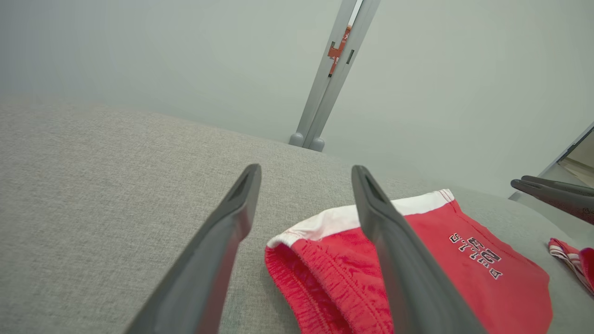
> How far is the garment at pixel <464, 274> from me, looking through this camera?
Around 23.1 centimeters.
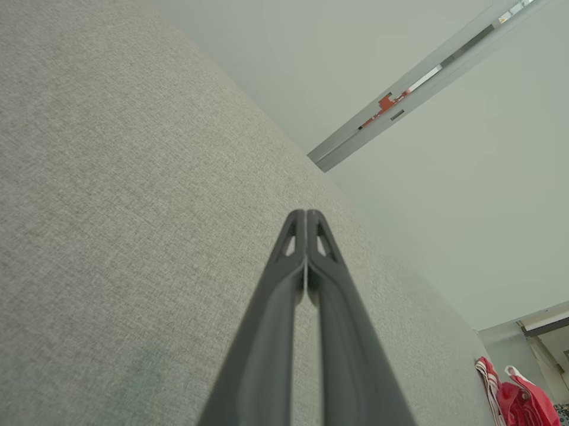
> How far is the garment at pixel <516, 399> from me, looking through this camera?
Around 43.4 centimeters.
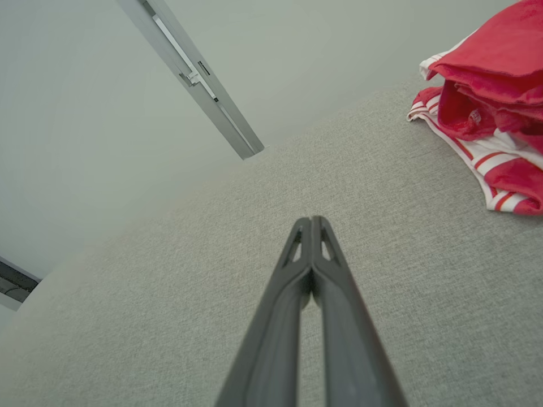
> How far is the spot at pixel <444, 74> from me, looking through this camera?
Around 20.0 centimeters.
